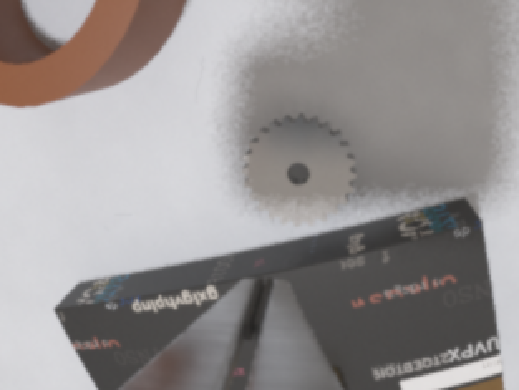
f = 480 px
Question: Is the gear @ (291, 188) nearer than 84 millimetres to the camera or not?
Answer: no

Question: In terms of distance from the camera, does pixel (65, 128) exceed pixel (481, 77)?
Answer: yes

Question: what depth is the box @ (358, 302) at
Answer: 189 millimetres

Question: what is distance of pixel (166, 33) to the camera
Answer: 190 millimetres

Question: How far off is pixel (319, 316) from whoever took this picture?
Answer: 194 millimetres

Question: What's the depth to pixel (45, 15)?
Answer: 203 millimetres

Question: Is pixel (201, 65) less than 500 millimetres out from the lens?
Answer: yes

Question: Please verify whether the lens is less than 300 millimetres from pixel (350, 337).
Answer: yes

